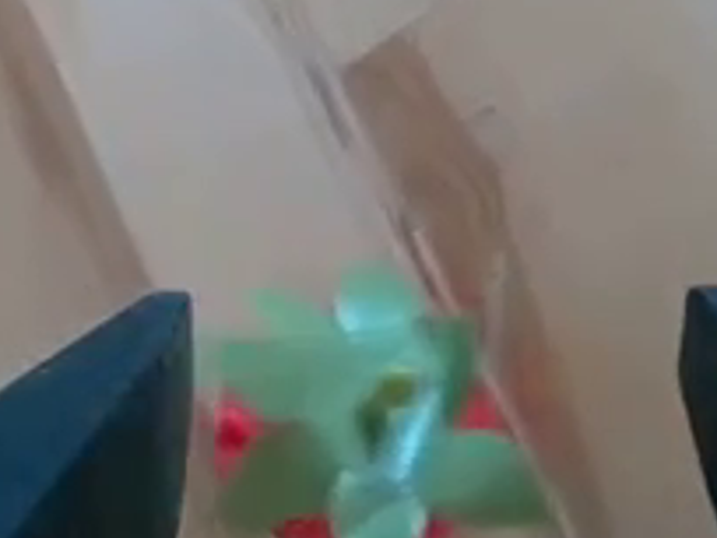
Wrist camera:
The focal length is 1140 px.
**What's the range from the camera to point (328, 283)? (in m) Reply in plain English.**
The z-distance from the camera to point (328, 283) is 0.156 meters.

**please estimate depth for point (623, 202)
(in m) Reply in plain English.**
Looking through the camera, point (623, 202) is about 0.134 meters away.

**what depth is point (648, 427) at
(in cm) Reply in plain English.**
The distance from the camera to point (648, 427) is 13.6 centimeters.

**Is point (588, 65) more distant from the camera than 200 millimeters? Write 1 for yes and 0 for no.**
0

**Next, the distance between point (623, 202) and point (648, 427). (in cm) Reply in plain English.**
In the real scene, point (623, 202) and point (648, 427) are separated by 2.6 centimeters, point to point.

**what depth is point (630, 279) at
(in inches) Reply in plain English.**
In this image, the depth of point (630, 279) is roughly 5.3 inches.

